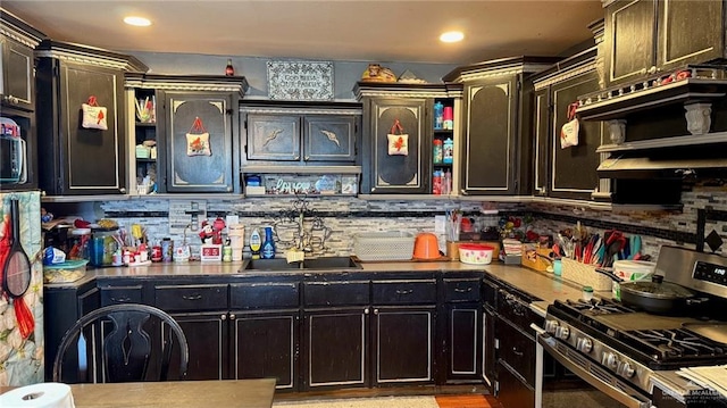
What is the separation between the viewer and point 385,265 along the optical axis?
133 inches

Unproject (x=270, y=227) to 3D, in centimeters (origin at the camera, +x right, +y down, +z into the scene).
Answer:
(-73, 19, 364)

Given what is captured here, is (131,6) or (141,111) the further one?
(141,111)

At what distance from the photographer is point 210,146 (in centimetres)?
331

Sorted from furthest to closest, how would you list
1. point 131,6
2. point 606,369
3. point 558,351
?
point 131,6 → point 558,351 → point 606,369

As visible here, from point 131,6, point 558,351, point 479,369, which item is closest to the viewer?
point 558,351

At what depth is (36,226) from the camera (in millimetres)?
2410

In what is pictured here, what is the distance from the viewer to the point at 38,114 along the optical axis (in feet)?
9.09

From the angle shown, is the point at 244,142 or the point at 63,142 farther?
the point at 244,142

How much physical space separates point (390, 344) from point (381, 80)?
194 centimetres

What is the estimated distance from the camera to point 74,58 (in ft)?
9.38

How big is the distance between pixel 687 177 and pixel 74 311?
10.5 feet

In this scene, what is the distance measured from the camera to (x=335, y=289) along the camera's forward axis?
10.4ft

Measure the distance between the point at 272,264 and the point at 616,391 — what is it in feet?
8.12

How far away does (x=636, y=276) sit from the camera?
91.0 inches

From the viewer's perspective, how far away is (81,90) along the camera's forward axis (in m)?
2.90

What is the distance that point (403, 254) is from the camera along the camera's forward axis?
360cm

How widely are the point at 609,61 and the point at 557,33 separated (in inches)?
37.4

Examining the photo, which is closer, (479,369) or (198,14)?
(198,14)

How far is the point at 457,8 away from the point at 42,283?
276 centimetres

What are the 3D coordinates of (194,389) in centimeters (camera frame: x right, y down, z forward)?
(-57, 63, 157)

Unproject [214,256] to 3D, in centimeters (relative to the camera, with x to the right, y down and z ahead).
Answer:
(-113, 39, 349)

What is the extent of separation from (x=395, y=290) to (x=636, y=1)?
2.13m
